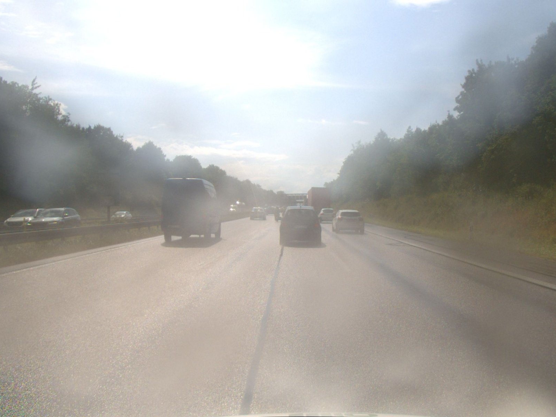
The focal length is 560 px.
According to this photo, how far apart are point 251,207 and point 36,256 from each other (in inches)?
2095

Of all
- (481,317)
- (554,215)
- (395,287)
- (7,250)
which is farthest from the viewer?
(554,215)

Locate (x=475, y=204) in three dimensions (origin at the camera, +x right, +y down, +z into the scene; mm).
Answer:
(14772, -279, 41250)

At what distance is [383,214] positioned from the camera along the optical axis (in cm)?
7188

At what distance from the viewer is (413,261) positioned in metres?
16.0

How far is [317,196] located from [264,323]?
66.8 metres

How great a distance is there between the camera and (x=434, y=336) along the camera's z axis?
6.68m

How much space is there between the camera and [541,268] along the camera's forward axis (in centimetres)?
1439

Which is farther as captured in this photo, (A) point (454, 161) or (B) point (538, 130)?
(A) point (454, 161)

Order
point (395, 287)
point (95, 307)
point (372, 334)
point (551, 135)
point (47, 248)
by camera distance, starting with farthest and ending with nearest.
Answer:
point (551, 135) → point (47, 248) → point (395, 287) → point (95, 307) → point (372, 334)

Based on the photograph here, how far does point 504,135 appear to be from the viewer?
132 ft

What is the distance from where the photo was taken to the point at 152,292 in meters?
10.0

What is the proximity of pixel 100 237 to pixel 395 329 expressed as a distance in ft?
59.9

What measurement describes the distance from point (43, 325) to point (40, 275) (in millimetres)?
5697

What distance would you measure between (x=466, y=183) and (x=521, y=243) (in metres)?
23.0

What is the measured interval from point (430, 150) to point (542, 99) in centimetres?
2675

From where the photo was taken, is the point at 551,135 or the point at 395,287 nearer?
the point at 395,287

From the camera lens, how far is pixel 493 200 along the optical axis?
1487 inches

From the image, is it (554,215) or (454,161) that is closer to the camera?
(554,215)

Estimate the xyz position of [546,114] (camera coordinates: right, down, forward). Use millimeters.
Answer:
(14630, -4904, 29969)

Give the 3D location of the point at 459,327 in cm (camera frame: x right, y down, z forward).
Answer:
(234, 147, 714)

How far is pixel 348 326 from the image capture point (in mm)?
7197

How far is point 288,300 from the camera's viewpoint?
9270 millimetres
